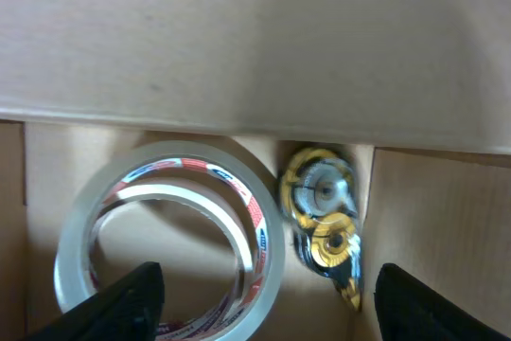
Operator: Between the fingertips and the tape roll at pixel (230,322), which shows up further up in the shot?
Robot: the fingertips
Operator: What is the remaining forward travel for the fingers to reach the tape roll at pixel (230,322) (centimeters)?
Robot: 2.4 centimeters
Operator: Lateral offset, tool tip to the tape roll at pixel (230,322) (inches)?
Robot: left by 0.6 inches
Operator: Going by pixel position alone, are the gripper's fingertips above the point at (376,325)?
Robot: yes
